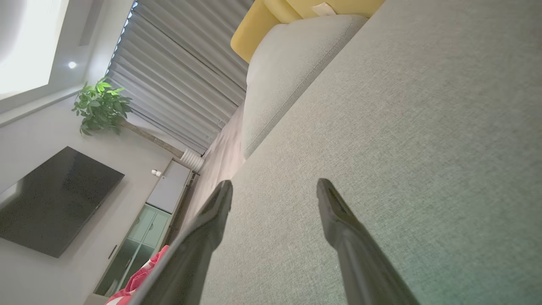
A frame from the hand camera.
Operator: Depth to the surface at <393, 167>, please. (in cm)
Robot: 16.6 centimetres
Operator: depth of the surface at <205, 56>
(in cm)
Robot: 344.7 centimetres
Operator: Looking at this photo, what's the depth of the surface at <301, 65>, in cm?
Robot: 62.5 centimetres
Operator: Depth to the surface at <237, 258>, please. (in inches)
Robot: 11.0 inches
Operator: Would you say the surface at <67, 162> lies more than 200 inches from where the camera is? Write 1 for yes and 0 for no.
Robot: 0
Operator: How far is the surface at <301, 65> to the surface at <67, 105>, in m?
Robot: 4.002 metres
